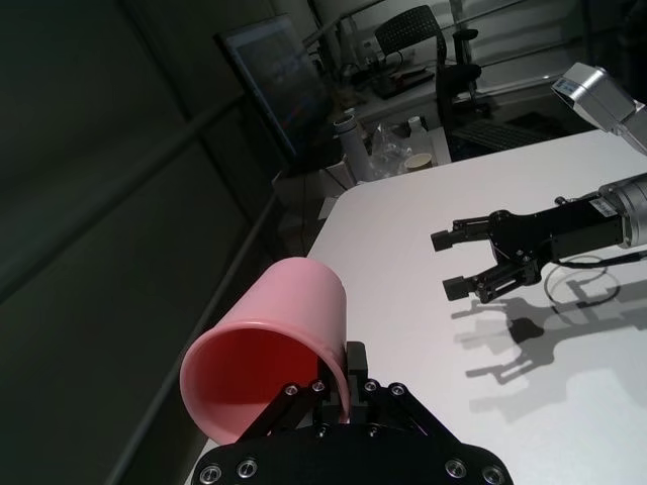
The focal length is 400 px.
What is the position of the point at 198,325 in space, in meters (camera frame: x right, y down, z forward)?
(-0.276, 0.191, 0.900)

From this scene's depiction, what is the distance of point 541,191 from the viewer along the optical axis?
0.59 meters

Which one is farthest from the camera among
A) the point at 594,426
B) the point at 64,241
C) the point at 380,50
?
the point at 380,50

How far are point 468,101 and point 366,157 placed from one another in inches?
84.14

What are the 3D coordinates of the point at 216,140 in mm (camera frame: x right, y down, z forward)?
(-379, -370, 1449)

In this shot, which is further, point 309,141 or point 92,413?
point 309,141

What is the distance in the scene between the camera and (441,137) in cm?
134.1

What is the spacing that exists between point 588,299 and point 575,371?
92 millimetres

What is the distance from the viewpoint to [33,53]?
0.88m

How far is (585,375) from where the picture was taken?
1.129ft

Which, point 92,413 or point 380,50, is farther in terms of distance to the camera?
point 380,50

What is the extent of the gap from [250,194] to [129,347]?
800mm

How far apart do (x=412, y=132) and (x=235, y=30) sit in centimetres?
54.2

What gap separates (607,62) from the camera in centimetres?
256.7

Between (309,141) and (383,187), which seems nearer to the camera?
(383,187)

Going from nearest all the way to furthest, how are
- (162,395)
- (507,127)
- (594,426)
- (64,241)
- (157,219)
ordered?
1. (594,426)
2. (64,241)
3. (162,395)
4. (157,219)
5. (507,127)

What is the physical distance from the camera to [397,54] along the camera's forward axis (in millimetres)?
2166

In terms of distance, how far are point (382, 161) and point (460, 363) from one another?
84.6 cm

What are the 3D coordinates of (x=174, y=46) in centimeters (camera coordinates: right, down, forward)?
(-49.8, -66.6, 134.2)

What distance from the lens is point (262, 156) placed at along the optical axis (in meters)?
1.39

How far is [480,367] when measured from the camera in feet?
1.29

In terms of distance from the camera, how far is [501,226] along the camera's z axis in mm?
359

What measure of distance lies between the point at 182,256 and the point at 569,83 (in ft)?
3.50
